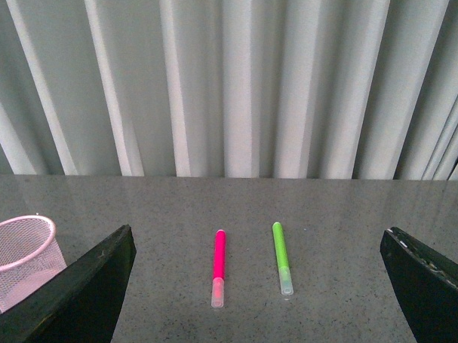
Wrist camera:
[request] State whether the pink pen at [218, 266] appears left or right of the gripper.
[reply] Should be left.
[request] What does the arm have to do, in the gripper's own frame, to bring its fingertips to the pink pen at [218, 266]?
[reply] It's 23 mm left, 260 mm down and 219 mm forward in the gripper's frame.
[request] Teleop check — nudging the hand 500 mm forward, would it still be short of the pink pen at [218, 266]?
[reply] no
